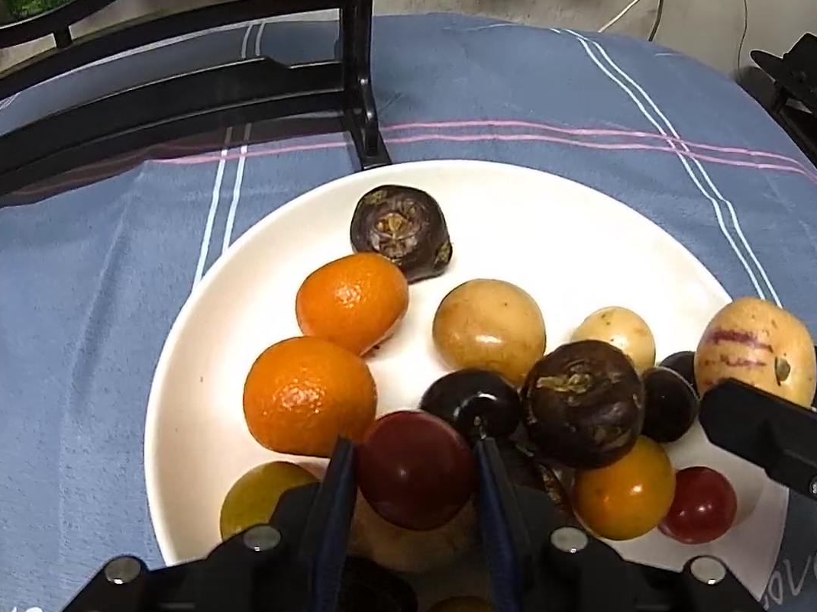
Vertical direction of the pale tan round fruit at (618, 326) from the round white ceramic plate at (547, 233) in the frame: down
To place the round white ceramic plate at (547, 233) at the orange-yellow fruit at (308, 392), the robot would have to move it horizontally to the left in the image.
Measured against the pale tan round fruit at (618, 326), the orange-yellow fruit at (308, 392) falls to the left in the image.
